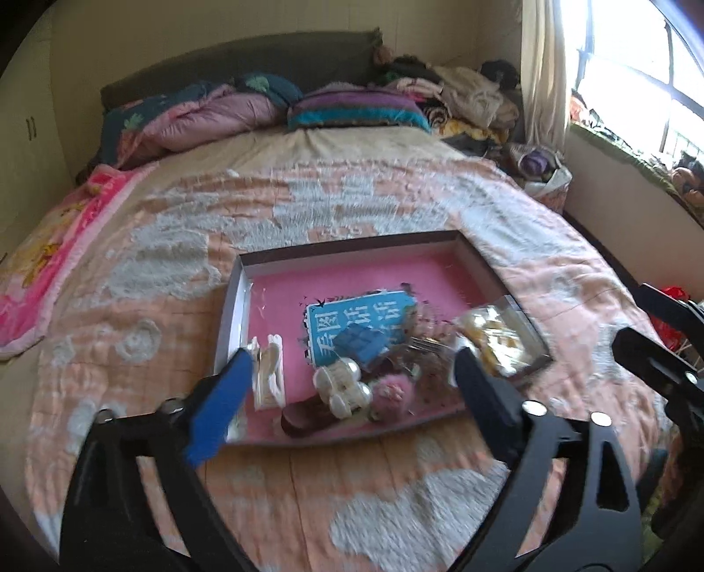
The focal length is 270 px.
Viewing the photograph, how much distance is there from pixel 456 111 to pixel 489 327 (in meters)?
1.618

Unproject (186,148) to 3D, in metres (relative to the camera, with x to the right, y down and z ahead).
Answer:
(-0.722, -0.575, 0.926)

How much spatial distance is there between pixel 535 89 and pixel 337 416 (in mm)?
1985

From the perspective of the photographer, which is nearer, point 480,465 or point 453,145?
point 480,465

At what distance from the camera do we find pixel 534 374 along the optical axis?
0.190m

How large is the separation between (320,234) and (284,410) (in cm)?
27.6

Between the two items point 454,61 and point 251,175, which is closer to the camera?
point 251,175

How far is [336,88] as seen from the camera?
1078 mm

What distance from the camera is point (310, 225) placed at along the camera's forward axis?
0.421m

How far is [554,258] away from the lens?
14.36 inches

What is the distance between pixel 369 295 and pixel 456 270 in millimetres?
126

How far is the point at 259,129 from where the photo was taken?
1043 millimetres

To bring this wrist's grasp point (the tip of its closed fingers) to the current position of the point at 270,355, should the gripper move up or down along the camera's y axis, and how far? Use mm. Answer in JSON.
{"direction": "down", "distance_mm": 28}

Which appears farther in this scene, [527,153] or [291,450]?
[527,153]

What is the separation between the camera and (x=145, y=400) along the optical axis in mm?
197

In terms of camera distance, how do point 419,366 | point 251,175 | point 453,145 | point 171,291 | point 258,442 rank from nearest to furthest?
point 258,442 < point 419,366 < point 171,291 < point 251,175 < point 453,145

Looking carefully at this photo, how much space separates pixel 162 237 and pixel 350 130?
0.813 meters

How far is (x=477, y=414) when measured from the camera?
0.080 metres

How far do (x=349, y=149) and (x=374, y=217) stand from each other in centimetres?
42.0

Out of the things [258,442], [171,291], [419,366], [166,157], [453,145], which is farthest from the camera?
[453,145]

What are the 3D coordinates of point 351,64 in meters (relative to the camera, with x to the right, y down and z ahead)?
(0.005, -1.505, 1.452)

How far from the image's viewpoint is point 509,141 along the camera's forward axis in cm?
137.5

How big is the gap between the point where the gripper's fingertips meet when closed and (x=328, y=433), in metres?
0.087

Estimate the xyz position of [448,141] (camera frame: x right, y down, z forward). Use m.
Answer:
(0.578, -0.827, 1.392)

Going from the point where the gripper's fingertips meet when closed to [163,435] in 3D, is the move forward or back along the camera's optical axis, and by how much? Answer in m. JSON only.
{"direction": "back", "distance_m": 0.076}

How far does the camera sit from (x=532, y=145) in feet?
4.142

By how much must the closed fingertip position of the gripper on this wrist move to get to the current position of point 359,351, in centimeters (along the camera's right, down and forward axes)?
(0.7, 2.4, 8.7)
